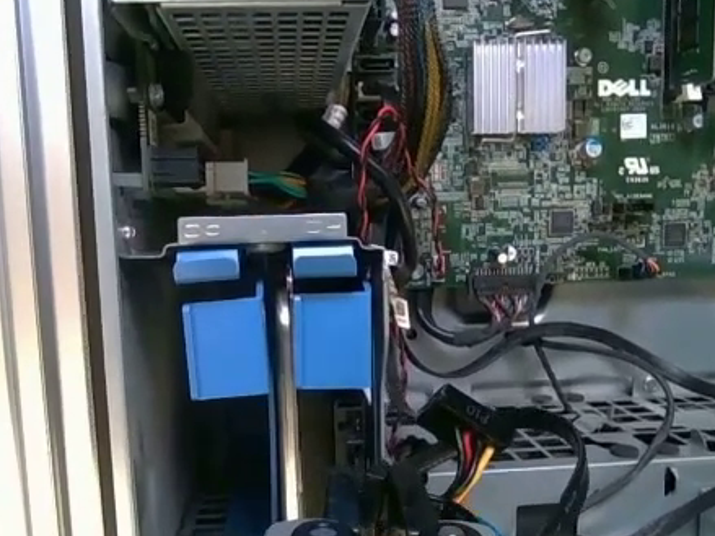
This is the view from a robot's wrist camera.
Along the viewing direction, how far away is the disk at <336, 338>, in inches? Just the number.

6.8

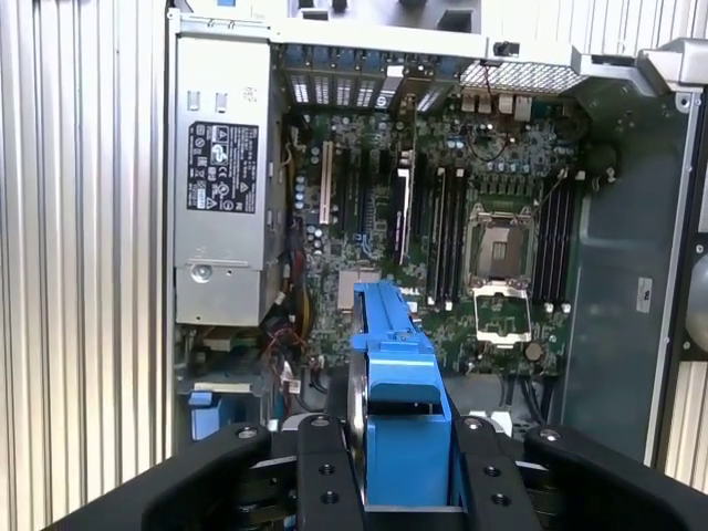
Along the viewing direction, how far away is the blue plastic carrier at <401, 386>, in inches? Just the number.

4.4

